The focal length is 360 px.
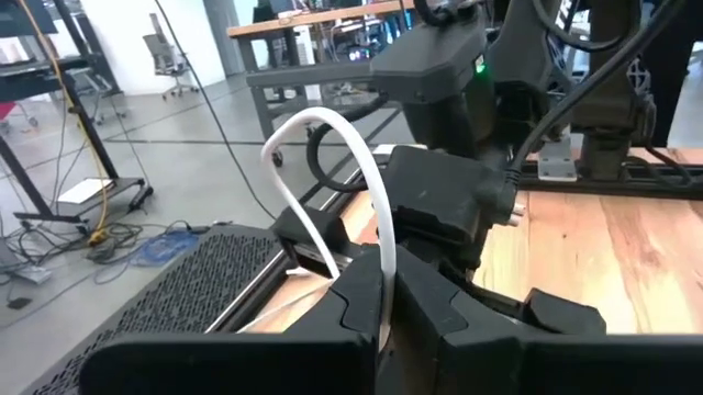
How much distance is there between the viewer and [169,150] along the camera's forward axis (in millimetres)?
3522

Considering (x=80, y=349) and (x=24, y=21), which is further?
(x=24, y=21)

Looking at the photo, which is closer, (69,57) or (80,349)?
(80,349)

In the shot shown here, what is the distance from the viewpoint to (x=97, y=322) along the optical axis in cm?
151.0

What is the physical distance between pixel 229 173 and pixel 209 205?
50.5 centimetres

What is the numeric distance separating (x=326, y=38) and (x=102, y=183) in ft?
6.127

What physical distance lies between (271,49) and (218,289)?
223.4cm

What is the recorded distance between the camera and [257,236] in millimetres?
836

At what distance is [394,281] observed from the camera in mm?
89

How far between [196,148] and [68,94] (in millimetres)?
1348

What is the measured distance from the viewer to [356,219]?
544 millimetres

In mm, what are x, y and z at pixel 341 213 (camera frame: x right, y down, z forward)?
(-21, 20, 572)

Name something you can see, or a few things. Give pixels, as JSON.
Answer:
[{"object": "white USB cable", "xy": [381, 209]}]

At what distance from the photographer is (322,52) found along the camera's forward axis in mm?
2446

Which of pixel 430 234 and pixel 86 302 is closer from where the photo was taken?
pixel 430 234

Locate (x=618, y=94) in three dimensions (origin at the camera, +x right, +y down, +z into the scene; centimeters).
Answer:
(33.7, -13.5, 44.8)

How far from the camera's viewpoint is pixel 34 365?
1.355 m

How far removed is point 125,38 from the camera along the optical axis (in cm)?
513.9
